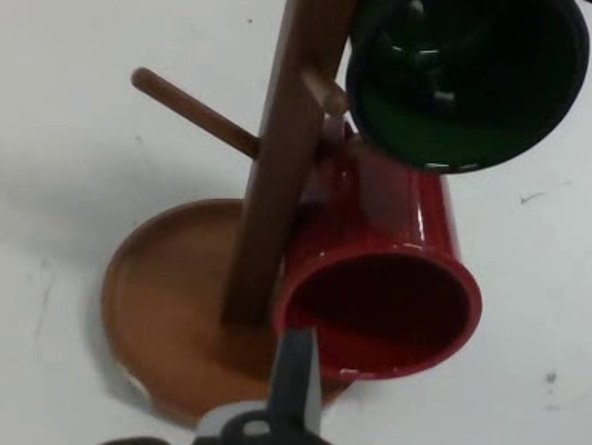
How far is it from the green mug at 469,60 over to the red mug at 380,294? 15.0 cm.
Along the viewing direction, how far away is the green mug at 469,60? 40.1 cm.
Please determine whether the red mug at 380,294 is closer to the camera than the point at 26,96. (Y/N) Y.
Camera-to-point at 542,119 range? 36.2 cm.
Estimate how far from the lens the point at 79,119 is. 59.5 cm.
Need the farther of the point at 157,376 and the point at 352,65 from the camera. The point at 157,376.
